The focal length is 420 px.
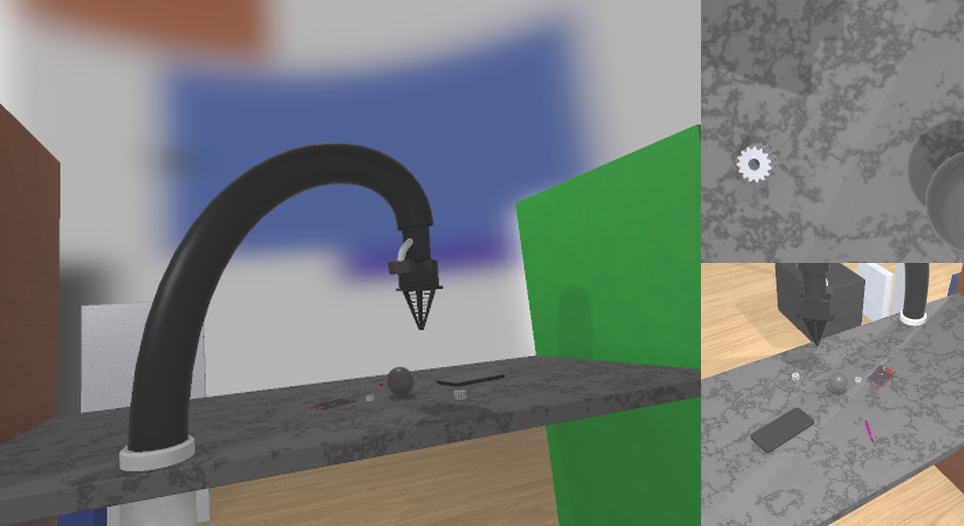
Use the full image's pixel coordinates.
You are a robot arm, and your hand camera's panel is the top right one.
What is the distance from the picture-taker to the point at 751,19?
9.32 inches

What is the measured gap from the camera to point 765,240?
0.257 meters

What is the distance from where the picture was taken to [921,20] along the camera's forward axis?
227 millimetres

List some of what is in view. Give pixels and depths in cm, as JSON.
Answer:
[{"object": "gear", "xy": [753, 166], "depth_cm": 24.1}]

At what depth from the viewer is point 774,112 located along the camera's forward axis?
0.243m

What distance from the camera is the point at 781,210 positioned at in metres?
0.252
